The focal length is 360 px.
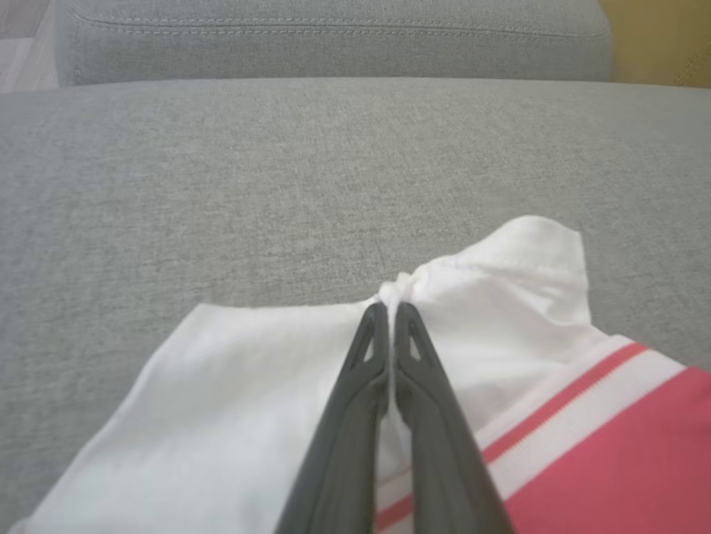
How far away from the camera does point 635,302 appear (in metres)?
0.121

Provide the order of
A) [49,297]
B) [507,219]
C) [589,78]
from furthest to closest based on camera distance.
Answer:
[589,78] → [507,219] → [49,297]

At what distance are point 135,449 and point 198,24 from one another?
30.5cm

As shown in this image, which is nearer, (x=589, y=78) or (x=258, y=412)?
(x=258, y=412)

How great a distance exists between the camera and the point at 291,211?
13.7cm

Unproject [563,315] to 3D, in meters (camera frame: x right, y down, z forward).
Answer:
(0.062, 0.014, 0.102)

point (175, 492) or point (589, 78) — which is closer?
point (175, 492)

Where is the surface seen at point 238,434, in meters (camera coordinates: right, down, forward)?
(-0.029, 0.042, 0.091)

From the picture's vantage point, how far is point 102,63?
0.288 m

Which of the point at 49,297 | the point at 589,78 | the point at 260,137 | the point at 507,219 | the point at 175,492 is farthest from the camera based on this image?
the point at 589,78

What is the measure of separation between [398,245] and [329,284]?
0.096 feet

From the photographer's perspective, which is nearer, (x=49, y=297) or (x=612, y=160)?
(x=49, y=297)

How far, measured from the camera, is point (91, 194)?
13.7 centimetres

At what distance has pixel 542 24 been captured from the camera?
339 mm

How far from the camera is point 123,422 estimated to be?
0.093m

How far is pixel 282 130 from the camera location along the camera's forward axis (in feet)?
0.544

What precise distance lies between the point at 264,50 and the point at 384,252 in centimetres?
24.9

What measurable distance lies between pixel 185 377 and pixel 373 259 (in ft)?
0.217

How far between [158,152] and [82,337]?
8.0 cm

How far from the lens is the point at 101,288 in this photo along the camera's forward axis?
115 mm

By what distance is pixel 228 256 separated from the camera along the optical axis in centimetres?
12.4

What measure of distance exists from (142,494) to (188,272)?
0.062 m

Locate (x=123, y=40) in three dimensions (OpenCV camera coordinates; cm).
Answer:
(-17.0, -16.7, 28.0)
